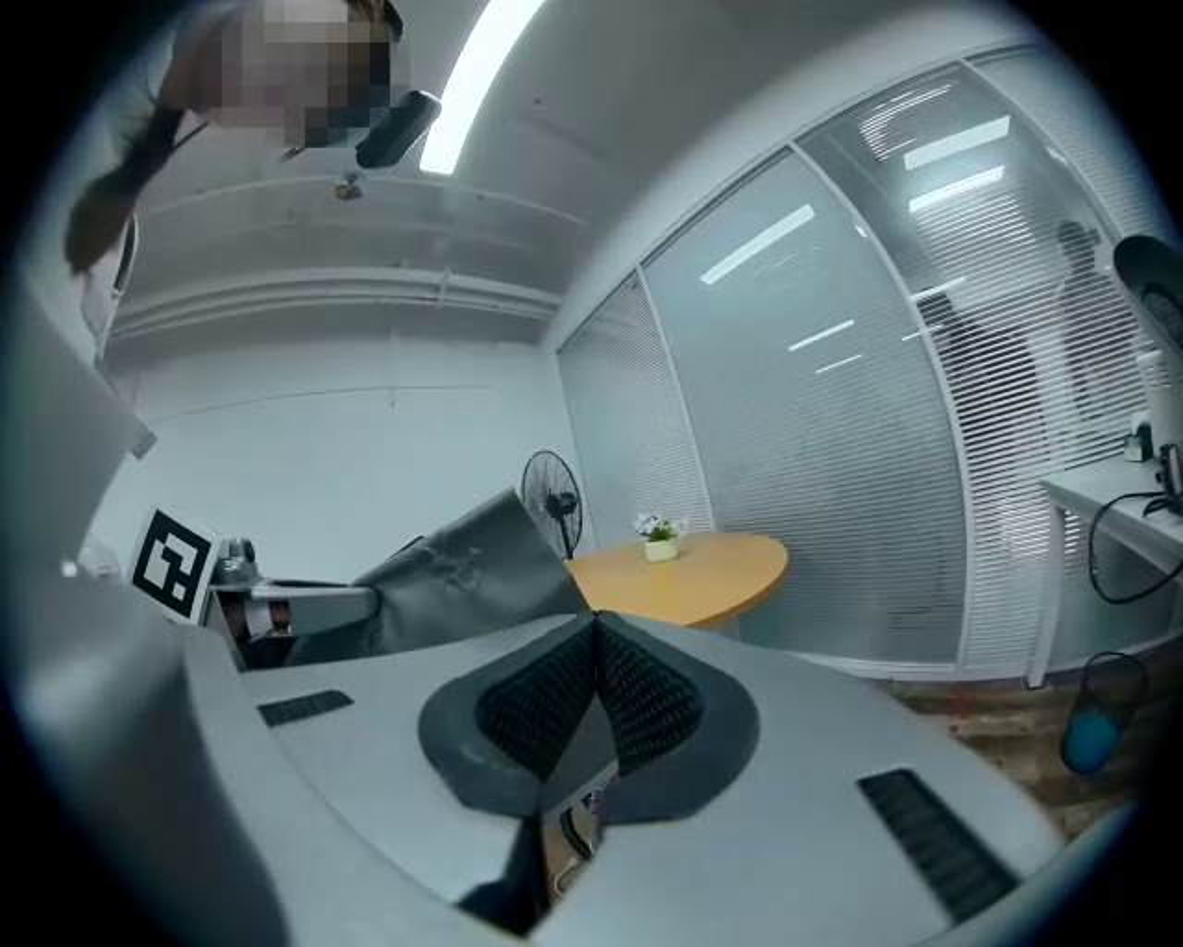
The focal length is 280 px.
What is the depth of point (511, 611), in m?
0.22
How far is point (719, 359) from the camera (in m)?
1.23
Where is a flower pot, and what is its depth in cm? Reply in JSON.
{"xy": [662, 550], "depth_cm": 99.8}
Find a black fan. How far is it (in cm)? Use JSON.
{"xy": [551, 498], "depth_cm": 191.8}
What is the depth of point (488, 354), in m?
2.25
